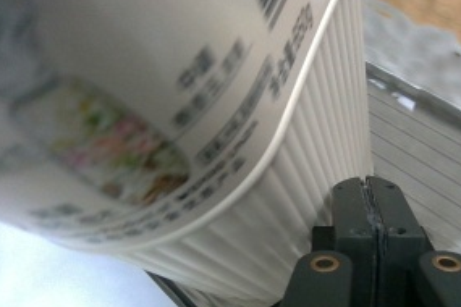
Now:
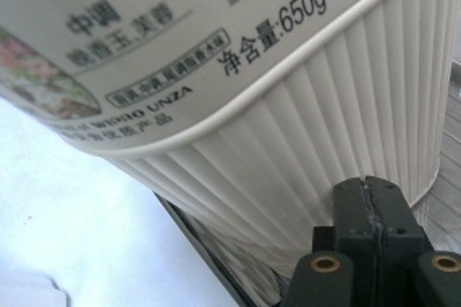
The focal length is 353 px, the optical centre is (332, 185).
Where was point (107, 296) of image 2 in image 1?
[21, 282]
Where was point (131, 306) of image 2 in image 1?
[46, 287]
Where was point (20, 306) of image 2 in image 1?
out of view
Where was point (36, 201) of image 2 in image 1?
out of view
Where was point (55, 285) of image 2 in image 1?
out of view
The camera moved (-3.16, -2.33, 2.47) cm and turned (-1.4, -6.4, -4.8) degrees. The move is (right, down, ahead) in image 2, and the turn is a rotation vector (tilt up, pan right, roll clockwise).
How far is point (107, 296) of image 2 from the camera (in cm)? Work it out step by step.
Match in image 1: (21, 282)
Lens distortion: small
With the camera's turn undone = (21, 282) rotated by (1.4, 6.4, 4.8) degrees = (81, 243)
Disparity in y = 243 - 296 = -53 px
Pixels from centre = 243 - 185 = 58 px
Depth = (focal length * move down - pixels from centre * move ahead) / disparity = (353 * (-2.33) - 58 * 2.47) / (-53) = (-822.49 - 143.26) / (-53) = -965.75 / (-53) = 18.2 cm
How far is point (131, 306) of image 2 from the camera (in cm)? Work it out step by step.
Match in image 1: (46, 287)
Lens distortion: small
With the camera's turn undone = (46, 287) rotated by (1.4, 6.4, 4.8) degrees = (101, 250)
Disparity in y = 250 - 306 = -56 px
Pixels from centre = 250 - 185 = 65 px
Depth = (focal length * move down - pixels from centre * move ahead) / disparity = (353 * (-2.33) - 65 * 2.47) / (-56) = (-822.49 - 160.55) / (-56) = -983.04 / (-56) = 17.6 cm
